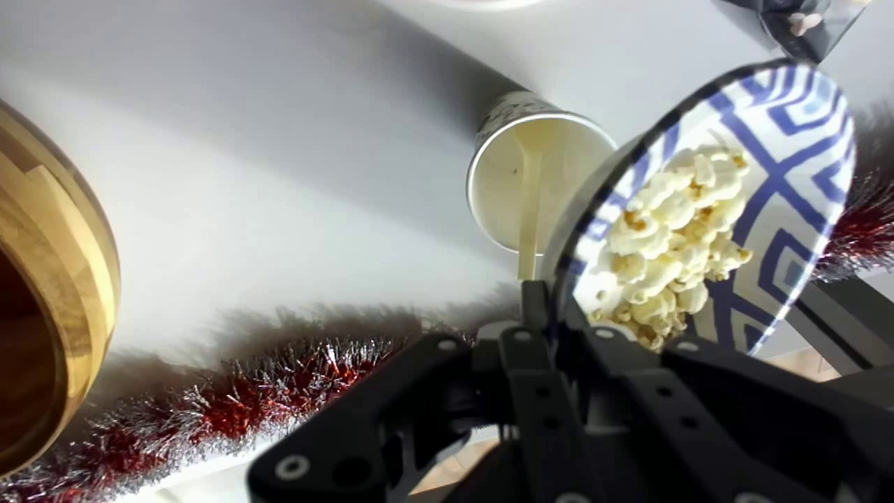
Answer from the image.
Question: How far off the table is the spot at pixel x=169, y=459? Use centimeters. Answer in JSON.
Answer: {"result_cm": 5.7}

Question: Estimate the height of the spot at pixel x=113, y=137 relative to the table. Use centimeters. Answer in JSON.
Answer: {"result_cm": 0.0}

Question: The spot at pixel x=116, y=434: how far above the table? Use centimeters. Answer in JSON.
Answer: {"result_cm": 4.1}

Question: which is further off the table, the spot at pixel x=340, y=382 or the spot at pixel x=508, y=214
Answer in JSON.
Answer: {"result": "spot at pixel x=508, y=214"}

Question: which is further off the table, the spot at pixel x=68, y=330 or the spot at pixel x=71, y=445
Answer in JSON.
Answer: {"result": "spot at pixel x=68, y=330"}

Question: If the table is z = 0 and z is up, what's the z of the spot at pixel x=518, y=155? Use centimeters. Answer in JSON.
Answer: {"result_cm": 4.7}

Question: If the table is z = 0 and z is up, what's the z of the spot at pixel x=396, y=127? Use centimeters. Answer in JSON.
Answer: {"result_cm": 0.0}

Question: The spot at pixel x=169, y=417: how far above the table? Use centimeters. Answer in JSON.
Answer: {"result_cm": 4.2}

